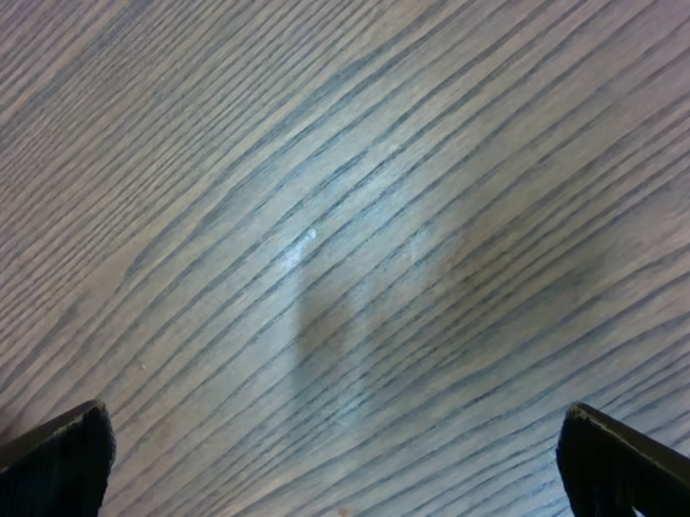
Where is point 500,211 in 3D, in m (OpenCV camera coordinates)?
(0.060, -0.018, 0.180)

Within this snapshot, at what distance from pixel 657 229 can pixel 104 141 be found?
8.95 inches

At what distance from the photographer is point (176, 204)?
20.0cm

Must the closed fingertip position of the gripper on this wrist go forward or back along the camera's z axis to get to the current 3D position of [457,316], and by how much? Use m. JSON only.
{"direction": "forward", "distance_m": 0.090}

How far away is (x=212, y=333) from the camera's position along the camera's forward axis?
202mm

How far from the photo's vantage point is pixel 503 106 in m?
0.18

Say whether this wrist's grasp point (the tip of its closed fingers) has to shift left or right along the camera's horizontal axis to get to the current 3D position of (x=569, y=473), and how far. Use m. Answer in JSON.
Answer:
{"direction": "right", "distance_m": 0.047}

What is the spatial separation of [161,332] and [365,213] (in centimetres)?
10.5

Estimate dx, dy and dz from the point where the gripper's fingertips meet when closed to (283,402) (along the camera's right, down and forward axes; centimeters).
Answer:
(-2.4, 2.7, 10.4)

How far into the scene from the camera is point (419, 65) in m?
0.18

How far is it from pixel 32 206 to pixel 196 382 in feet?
0.37

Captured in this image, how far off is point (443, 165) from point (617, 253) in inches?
2.84

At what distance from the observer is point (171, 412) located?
0.680 ft

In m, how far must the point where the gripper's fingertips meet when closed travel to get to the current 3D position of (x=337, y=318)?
0.10

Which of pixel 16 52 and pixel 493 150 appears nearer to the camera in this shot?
pixel 493 150

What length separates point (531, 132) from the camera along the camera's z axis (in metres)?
0.18

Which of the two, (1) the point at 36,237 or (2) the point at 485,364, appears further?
(1) the point at 36,237

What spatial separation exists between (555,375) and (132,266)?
0.18m

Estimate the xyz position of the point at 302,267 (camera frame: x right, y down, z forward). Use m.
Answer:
(-0.018, 0.004, 0.193)

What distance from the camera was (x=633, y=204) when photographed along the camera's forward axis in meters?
0.17

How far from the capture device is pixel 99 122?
20.3cm

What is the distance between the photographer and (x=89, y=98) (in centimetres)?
20.3

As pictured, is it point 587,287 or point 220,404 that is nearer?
point 587,287

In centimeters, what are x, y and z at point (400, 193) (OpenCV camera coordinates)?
(2.2, -2.6, 18.5)

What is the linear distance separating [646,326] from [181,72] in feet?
0.69
